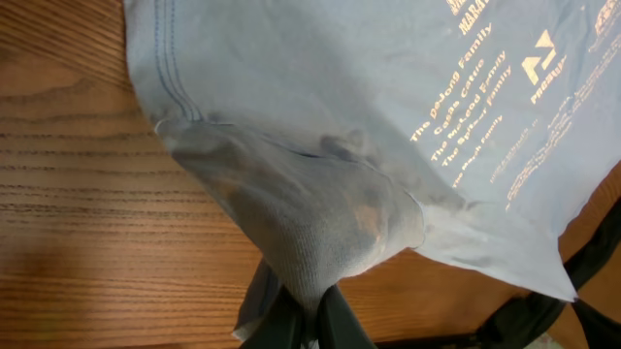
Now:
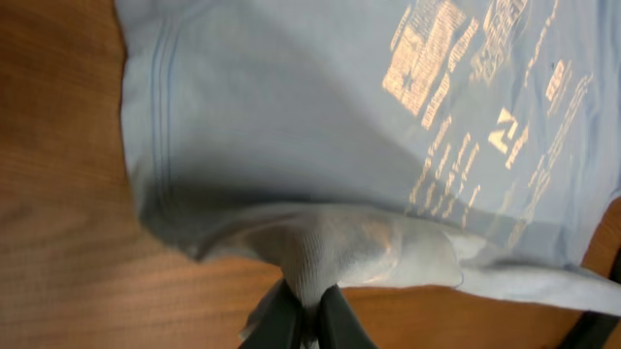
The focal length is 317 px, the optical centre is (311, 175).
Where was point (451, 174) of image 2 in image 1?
[477, 95]
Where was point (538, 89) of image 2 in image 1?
[588, 17]
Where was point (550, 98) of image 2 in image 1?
[597, 30]
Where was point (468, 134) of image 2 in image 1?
[503, 52]
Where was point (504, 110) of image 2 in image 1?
[545, 33]
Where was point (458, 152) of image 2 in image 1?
[489, 71]
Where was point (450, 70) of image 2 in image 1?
out of view
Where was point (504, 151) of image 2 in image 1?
[533, 82]
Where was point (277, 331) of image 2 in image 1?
on the gripper
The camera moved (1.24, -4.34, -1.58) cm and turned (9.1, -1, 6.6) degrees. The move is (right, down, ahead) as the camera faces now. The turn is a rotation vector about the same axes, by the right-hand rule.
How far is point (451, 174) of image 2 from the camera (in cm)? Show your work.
In image 1: (477, 95)
Lens distortion: small
With the camera's turn undone = (477, 95) rotated by (-9.1, 1, -6.6) degrees = (472, 128)
Parallax in y = 128 - 174 = -46 px
Pixels from centre = 128 - 175 = -47 px
Depth = (focal length · move down - pixels from centre · move ahead) / parallax = (317 · (-4.34) - (-47) · (-1.58)) / (-46) = (-1375.78 - 74.26) / (-46) = -1450.04 / (-46) = 31.5 cm
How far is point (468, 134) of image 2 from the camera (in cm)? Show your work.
In image 1: (503, 52)
Lens distortion: small
With the camera's turn undone = (503, 52) rotated by (-9.1, 1, -6.6) degrees = (488, 86)
Parallax in y = 86 - 134 = -48 px
Pixels from centre = 86 - 175 = -89 px
Depth = (focal length · move down - pixels from centre · move ahead) / parallax = (317 · (-4.34) - (-89) · (-1.58)) / (-48) = (-1375.78 - 140.62) / (-48) = -1516.4 / (-48) = 31.6 cm
